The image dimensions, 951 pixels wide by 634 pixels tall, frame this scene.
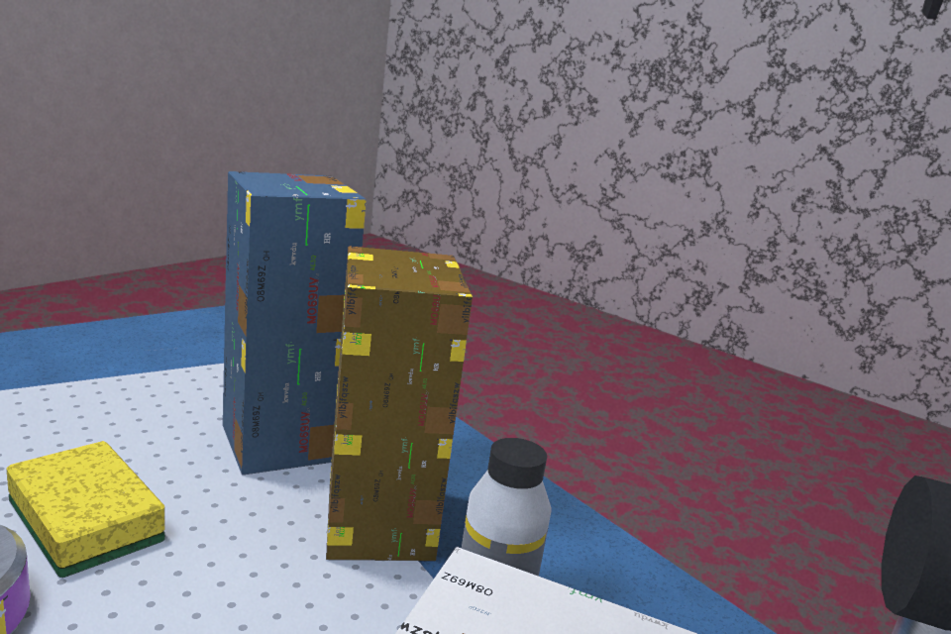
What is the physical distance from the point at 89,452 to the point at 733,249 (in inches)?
126.99

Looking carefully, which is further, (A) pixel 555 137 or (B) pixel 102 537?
(A) pixel 555 137

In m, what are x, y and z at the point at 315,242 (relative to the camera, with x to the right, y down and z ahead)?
(-0.103, -0.048, 0.486)

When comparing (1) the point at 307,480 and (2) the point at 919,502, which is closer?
(2) the point at 919,502

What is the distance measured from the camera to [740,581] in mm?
1886

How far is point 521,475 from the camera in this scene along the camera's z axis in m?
0.384

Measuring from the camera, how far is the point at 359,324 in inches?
15.78

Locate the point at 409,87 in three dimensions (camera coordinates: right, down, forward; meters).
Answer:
(-0.374, -1.302, 4.264)

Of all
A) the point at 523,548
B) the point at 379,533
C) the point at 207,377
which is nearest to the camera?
the point at 523,548

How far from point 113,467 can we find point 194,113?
3343 mm

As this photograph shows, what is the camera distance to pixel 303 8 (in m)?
3.767

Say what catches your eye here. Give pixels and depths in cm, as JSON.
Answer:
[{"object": "box", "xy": [395, 403], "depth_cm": 42.1}]

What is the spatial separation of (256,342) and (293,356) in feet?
0.092

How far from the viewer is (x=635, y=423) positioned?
2648mm

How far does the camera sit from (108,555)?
1.388 feet

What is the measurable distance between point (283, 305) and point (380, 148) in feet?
13.574

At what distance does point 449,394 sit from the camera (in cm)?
42.4

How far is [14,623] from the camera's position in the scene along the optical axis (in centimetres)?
36.5
